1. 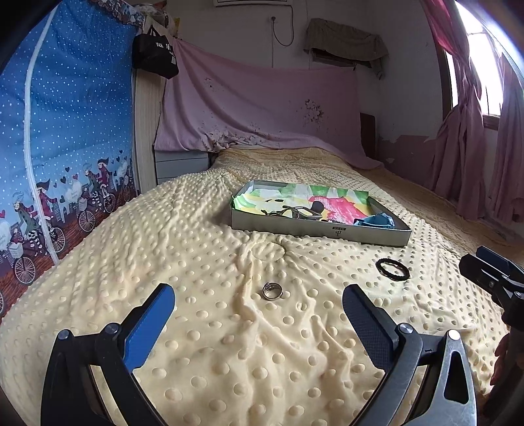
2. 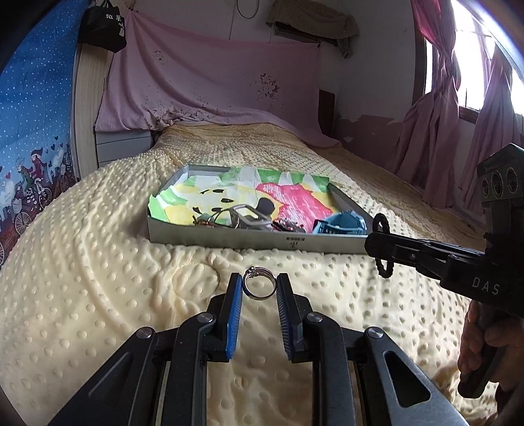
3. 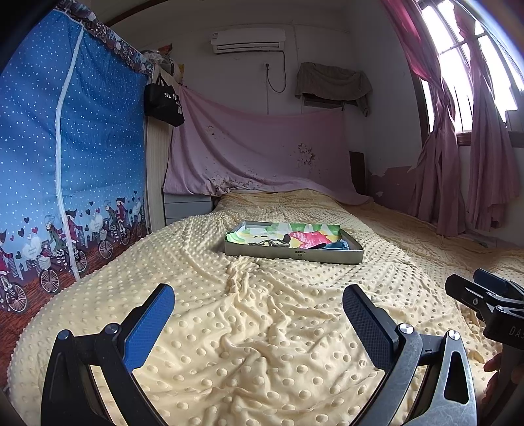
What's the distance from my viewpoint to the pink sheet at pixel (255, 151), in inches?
71.1 in

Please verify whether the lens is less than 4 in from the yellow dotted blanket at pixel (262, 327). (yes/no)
No

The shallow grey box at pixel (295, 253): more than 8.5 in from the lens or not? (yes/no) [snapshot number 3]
Yes

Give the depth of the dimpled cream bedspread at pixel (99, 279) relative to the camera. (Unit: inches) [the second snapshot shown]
6.2 in

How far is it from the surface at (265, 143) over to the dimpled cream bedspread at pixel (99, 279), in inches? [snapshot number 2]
37.0 in

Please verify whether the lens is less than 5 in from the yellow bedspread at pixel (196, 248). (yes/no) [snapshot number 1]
No

